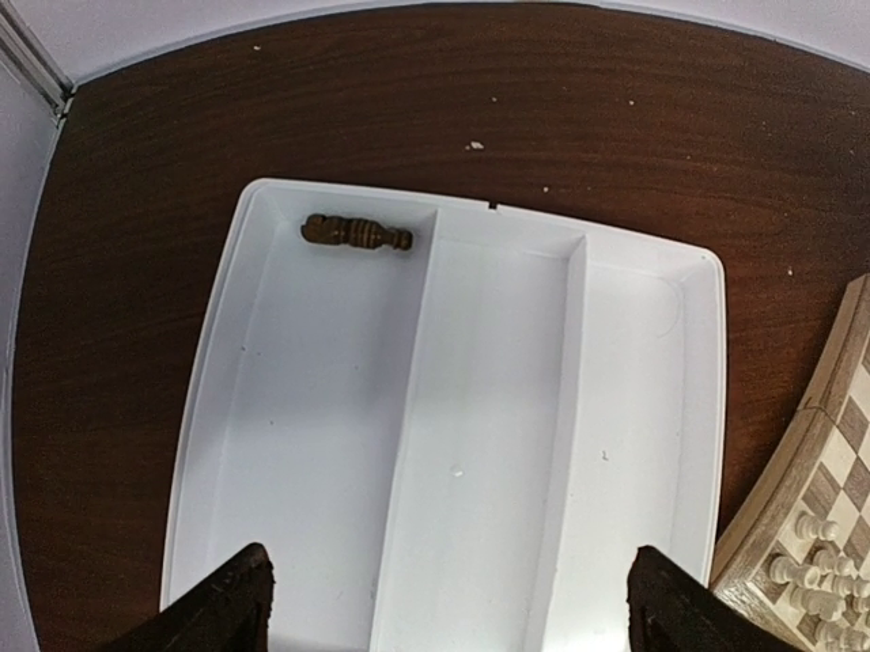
Prompt: How far to the side of the end effector does the board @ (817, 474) lie in centimeters?
Response: 23.0 right

Prompt: Robot, how far forward along the gripper's pointing direction is the board from your fingertips in centimeters?
Response: 9.9

Prompt: State the distance between the gripper fingertips and the white tray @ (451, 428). Answer in centimeters.
Response: 14.4

